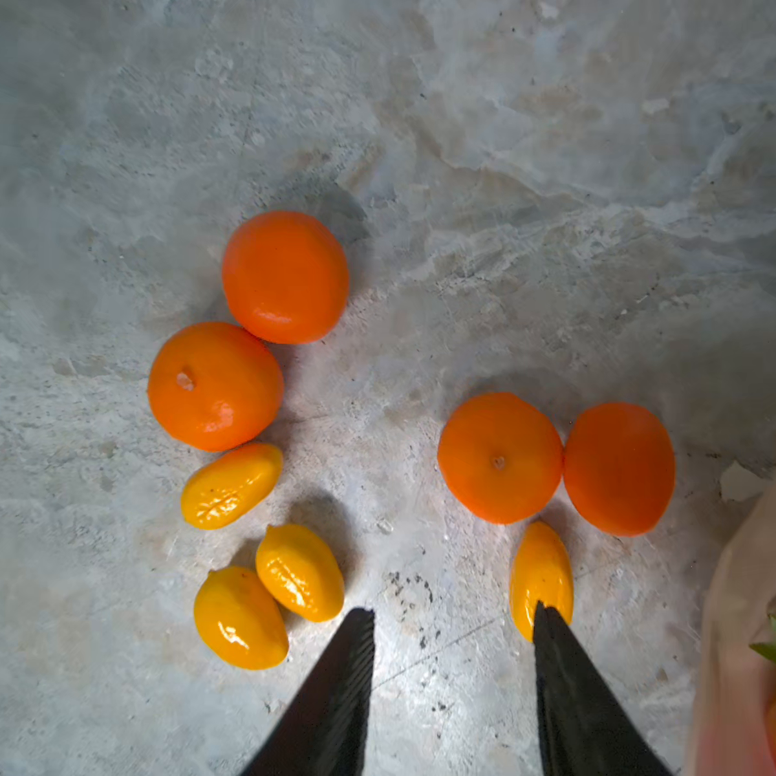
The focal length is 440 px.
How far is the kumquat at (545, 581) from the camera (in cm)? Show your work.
Physical size ≈ 2.2 cm
Opposite edges: (509, 581), (573, 581)
Size in pixels = 573 - 509 = 64 px
Depth = focal length * physical size / size in pixels = 440 * 2.2 / 64 = 15.1 cm
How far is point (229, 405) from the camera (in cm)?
14.3
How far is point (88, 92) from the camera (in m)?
0.169
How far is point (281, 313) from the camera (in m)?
0.144
